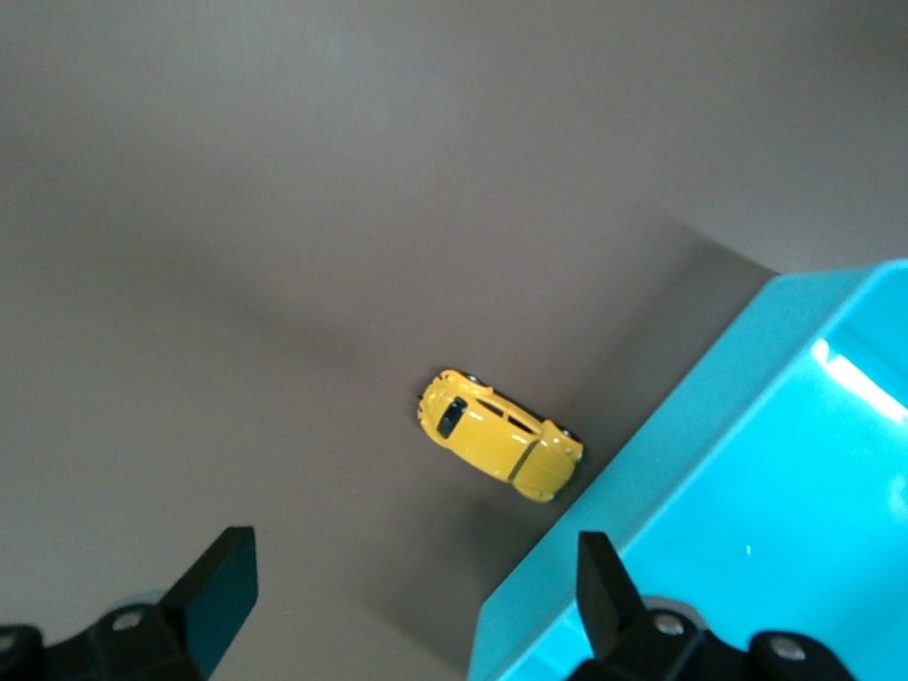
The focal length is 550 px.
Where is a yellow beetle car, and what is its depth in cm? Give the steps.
Pixel: (464, 414)
Edge pixels: (424, 392), (570, 477)
Size in the image = sqrt((570 - 424)**2 + (477 - 392)**2) = 169 px
Actual size ~ 10.3 cm
Depth = focal length * actual size / size in the image = 550 * 10.3 / 169 = 33.5 cm
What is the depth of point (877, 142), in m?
0.311
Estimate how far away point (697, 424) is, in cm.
28.1
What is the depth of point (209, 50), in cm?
32.5
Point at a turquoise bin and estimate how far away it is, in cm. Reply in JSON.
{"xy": [752, 507], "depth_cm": 35.4}
